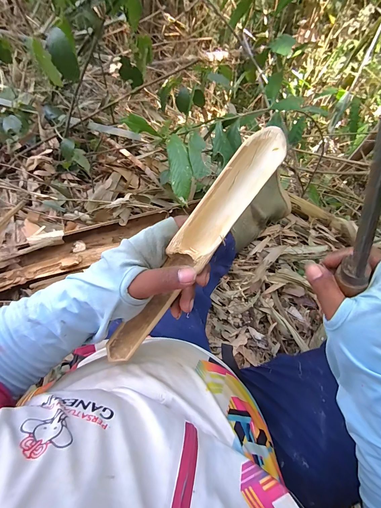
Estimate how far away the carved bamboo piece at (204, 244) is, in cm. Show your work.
Opposite edges: (280, 128), (108, 359)
True size ≈ 29.6 cm
Apparent size = √((280 - 108)² + (359 - 128)²) = 288 px
Focal length ≈ 270 px
Distance from the camera = focal length × true size / apparent size = 270 × 29.6 / 288 = 27.8 cm
